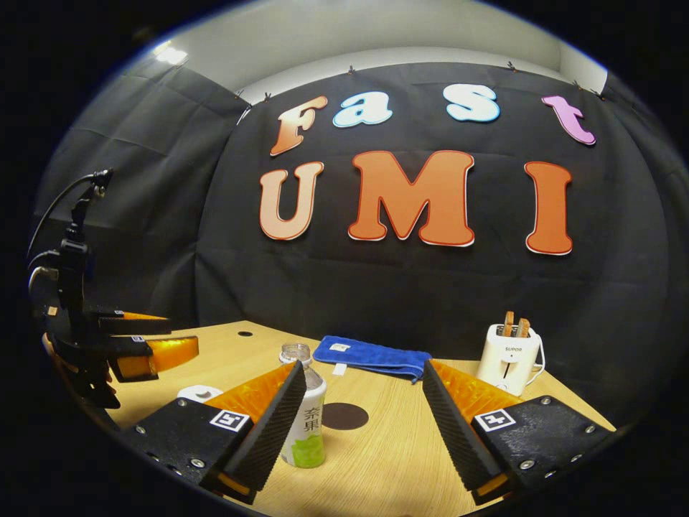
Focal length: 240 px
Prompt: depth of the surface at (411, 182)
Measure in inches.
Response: 20.2 in

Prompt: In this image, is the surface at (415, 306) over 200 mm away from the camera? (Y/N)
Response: Y

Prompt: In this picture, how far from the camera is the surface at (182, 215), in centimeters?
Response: 78.4 cm

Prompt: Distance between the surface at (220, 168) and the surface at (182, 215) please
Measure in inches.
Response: 12.9 in

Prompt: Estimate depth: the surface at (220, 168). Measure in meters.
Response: 0.915 m

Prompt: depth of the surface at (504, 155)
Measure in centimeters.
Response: 40.5 cm

